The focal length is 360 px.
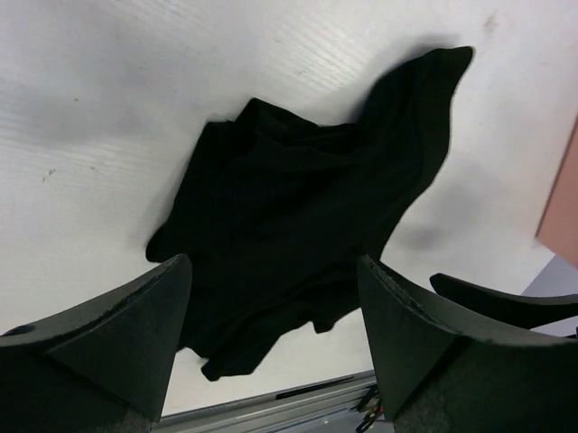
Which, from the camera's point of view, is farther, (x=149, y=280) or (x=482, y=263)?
(x=482, y=263)

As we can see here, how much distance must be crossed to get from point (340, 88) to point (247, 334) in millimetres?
220

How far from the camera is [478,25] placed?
26.4cm

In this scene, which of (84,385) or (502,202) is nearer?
(84,385)

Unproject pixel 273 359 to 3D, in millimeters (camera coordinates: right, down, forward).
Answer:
(-16, 155, 395)

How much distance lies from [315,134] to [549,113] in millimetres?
323

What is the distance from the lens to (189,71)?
0.184 meters

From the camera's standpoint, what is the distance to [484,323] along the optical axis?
7.9 cm

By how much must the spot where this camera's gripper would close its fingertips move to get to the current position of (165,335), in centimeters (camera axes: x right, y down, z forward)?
(-3.6, 2.2, -3.0)

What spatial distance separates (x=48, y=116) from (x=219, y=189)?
96 millimetres

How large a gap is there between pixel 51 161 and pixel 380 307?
17.1 cm

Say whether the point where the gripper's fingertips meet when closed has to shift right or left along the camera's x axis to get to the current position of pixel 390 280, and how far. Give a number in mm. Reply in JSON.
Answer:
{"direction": "right", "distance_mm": 37}

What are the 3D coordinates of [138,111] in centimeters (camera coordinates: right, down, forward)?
(-7.7, -5.7, 18.3)

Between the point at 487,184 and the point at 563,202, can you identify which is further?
the point at 563,202

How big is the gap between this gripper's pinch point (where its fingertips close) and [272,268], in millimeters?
124

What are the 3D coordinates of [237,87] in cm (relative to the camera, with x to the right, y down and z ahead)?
(-2.8, -7.6, 20.2)

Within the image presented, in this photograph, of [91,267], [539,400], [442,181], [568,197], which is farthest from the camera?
[568,197]

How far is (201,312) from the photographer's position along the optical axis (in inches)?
10.69

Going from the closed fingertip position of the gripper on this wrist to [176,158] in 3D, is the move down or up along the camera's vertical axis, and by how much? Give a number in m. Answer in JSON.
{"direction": "up", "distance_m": 0.054}

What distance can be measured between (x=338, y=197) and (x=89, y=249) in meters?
0.165

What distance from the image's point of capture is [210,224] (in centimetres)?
23.4

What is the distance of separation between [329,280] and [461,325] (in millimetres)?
250

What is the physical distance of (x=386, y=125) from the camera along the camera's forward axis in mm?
237

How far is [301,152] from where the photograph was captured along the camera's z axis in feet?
0.684

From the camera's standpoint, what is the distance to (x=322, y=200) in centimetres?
25.3

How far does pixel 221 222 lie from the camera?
237 millimetres

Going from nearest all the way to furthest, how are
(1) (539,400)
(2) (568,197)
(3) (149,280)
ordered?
(1) (539,400) < (3) (149,280) < (2) (568,197)
